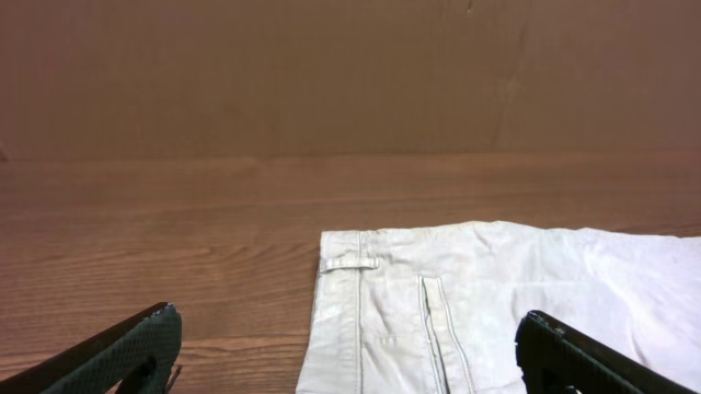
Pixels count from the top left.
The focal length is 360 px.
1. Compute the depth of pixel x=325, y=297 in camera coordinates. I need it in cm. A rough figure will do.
33 centimetres
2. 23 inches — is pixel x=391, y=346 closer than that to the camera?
yes
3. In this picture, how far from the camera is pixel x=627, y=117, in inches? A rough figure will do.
26 inches
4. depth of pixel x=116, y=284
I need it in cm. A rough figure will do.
33 centimetres
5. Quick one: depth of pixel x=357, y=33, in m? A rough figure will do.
0.52 metres
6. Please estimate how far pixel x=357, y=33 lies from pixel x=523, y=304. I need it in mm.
421 millimetres
